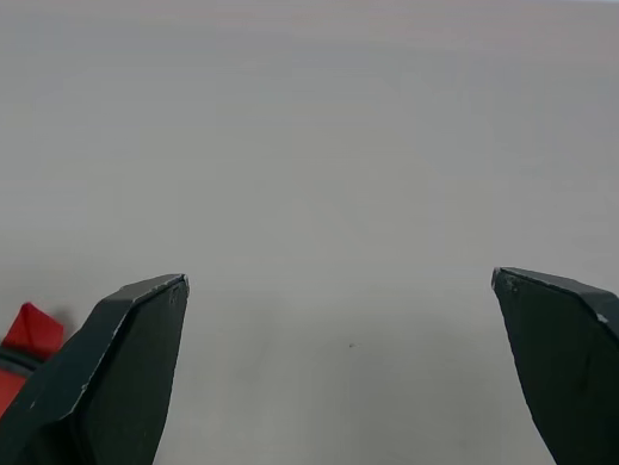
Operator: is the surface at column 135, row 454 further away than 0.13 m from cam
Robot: No.
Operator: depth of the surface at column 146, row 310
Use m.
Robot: 0.076 m.
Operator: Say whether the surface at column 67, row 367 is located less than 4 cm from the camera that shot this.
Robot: No.
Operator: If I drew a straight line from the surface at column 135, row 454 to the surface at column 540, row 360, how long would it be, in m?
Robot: 0.072 m.
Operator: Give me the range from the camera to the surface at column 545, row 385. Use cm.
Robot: 8.5 cm.
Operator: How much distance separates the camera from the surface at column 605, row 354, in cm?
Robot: 7.0 cm.
